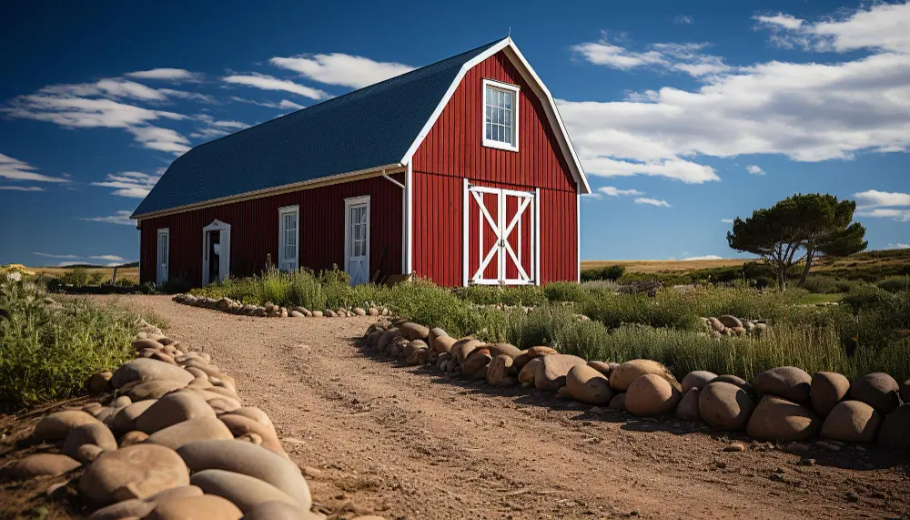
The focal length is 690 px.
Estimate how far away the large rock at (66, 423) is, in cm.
387.7
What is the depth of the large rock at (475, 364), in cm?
707.4
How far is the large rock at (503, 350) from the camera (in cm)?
703.1
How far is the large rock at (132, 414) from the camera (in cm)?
380.9
